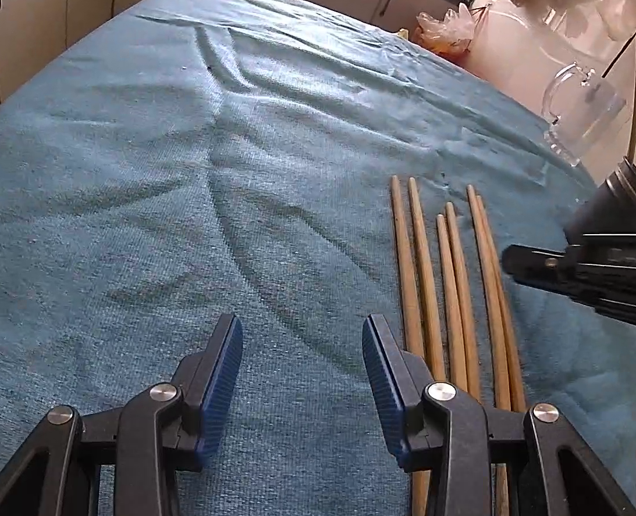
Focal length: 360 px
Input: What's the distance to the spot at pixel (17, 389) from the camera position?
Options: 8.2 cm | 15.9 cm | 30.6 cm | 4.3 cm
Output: 8.2 cm
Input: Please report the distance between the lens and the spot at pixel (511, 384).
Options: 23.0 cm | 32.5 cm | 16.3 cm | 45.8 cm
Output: 16.3 cm
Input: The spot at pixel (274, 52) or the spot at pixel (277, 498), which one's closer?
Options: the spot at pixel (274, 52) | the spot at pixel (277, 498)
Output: the spot at pixel (277, 498)
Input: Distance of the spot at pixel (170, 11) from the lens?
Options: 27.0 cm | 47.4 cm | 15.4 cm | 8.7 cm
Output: 27.0 cm
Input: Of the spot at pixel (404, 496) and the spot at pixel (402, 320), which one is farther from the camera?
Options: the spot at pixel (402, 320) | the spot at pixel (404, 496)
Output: the spot at pixel (402, 320)
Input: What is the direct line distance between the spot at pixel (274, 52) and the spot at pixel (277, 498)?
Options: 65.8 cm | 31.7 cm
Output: 31.7 cm
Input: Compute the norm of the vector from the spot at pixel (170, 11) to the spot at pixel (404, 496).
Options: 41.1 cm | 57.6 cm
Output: 41.1 cm
